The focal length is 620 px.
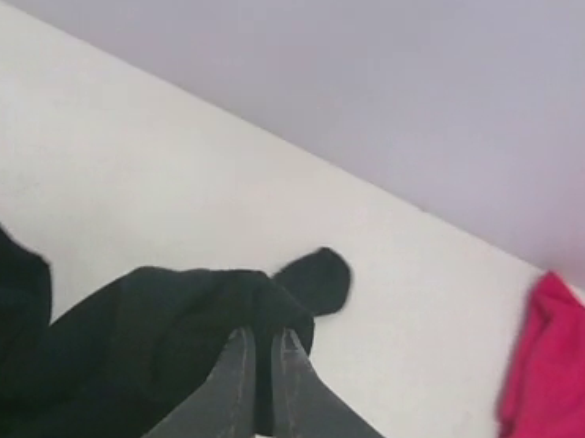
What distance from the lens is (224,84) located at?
77.6cm

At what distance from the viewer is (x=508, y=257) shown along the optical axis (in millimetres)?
801

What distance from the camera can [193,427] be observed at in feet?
0.273

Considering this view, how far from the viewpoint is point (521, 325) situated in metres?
0.746

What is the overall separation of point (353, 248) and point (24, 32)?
498 mm

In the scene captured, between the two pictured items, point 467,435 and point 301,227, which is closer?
point 467,435

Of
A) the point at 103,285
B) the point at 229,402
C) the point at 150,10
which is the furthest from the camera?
the point at 150,10

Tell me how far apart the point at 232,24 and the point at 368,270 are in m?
0.321

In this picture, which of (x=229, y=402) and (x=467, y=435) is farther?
(x=467, y=435)

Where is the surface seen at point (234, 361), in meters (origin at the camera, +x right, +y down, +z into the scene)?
(-0.011, 0.027, 0.115)

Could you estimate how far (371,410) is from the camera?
0.630 metres

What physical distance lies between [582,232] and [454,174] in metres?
0.166

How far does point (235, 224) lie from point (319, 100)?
17.8cm

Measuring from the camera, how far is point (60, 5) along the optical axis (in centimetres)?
77.9

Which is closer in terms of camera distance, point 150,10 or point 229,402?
point 229,402

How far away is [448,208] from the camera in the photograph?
793 millimetres

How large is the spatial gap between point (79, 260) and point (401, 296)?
0.363m

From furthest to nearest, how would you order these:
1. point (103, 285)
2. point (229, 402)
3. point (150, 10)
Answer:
point (150, 10) → point (103, 285) → point (229, 402)

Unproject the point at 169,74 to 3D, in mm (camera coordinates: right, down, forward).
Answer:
(-158, -183, 798)

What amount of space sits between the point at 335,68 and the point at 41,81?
356mm

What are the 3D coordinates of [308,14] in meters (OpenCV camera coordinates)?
(0.016, -0.214, 0.668)

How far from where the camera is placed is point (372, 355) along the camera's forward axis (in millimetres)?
667

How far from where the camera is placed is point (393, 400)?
2.110ft
